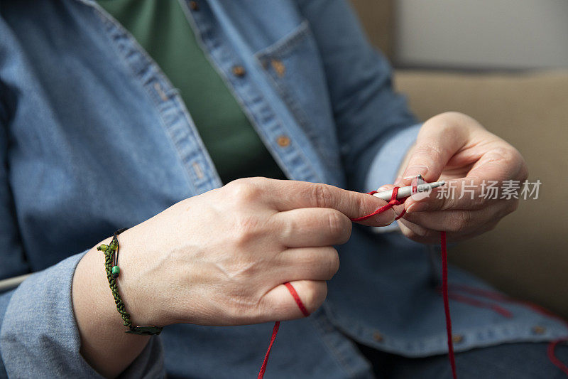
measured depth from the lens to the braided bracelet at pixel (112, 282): 35.1 centimeters
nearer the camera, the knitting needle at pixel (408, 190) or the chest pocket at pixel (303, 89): the knitting needle
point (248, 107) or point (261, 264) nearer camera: point (261, 264)
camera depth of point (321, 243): 34.1 centimeters
